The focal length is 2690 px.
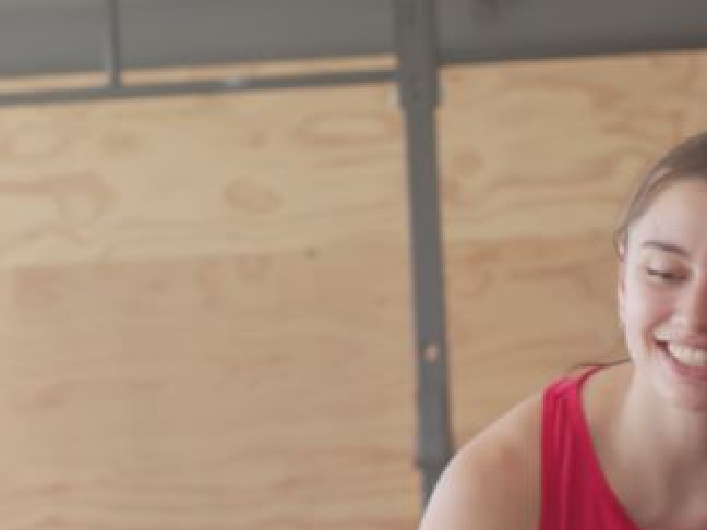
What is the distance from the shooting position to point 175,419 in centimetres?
568

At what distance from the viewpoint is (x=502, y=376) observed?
221 inches

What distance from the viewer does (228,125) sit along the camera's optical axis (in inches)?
222

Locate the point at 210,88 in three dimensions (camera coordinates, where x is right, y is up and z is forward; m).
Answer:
(-0.24, 0.30, 4.58)

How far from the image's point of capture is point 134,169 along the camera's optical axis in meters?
5.68

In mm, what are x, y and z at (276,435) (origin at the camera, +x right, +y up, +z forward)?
(-163, -358, 5671)

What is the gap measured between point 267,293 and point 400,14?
135cm

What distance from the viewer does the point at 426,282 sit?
4.50 metres

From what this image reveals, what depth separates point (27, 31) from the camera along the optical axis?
579 centimetres

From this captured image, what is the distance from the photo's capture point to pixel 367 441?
5.67 metres

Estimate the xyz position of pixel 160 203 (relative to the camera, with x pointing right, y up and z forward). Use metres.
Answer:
(-0.41, 0.13, 5.66)

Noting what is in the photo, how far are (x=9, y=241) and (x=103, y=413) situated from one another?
0.42 metres

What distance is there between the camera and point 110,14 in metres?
4.77

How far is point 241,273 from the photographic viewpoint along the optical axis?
5.65 m
